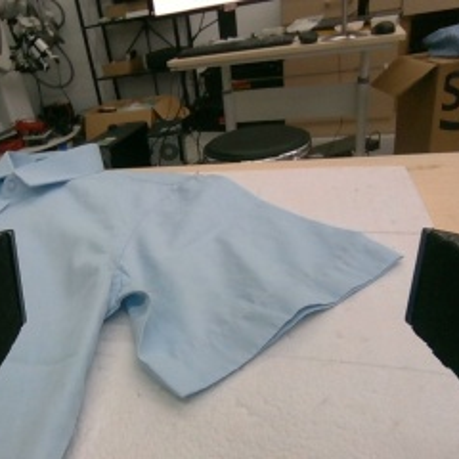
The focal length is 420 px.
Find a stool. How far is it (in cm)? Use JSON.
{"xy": [270, 142], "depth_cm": 120.9}
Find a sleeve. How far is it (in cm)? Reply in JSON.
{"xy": [234, 266], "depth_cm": 27.3}
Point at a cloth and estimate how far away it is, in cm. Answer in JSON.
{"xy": [452, 43], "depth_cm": 135.6}
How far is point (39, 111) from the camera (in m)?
3.379
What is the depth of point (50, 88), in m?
3.454
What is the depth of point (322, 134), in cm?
239.4
